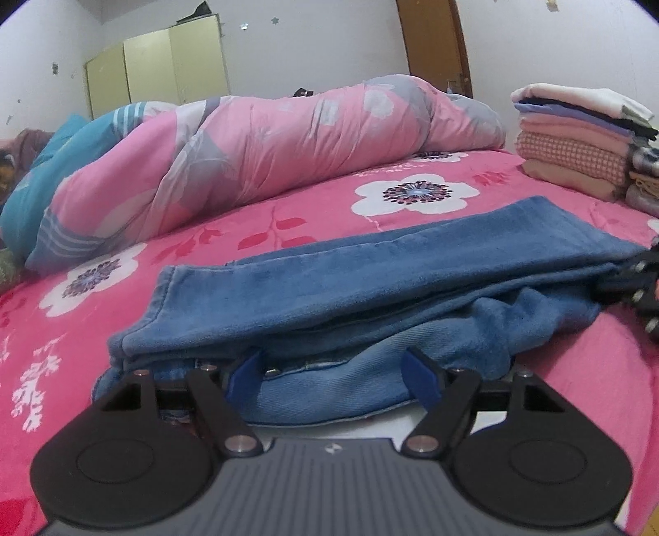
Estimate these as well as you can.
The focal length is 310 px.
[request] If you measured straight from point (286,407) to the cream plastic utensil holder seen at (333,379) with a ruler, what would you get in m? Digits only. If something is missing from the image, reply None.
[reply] None
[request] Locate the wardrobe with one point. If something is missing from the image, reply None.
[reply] (157,70)
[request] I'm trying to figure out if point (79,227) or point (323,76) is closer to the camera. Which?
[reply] point (79,227)
